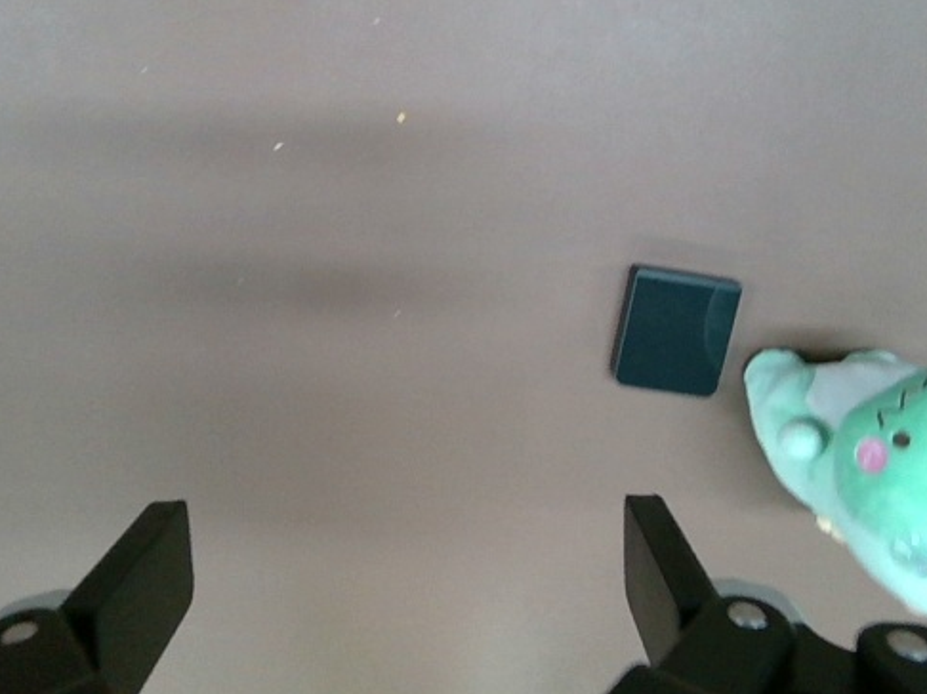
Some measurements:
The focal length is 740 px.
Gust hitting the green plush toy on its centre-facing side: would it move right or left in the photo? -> right
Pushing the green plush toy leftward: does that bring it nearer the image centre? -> yes
